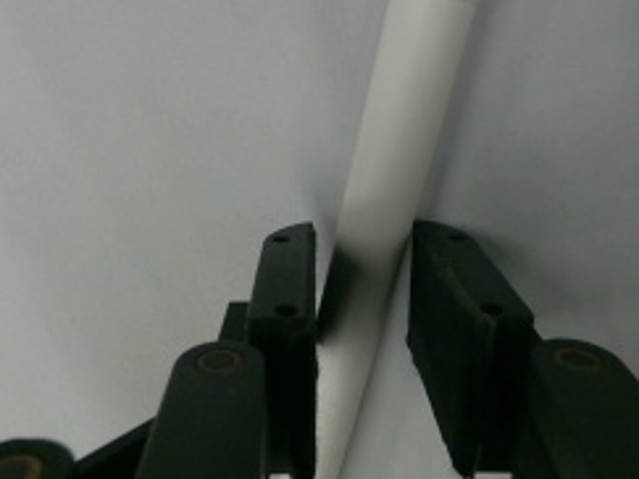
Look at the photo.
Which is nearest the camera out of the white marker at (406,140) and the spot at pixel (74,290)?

white marker at (406,140)

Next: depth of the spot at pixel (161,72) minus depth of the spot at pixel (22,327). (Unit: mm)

-50

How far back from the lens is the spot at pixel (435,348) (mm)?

86

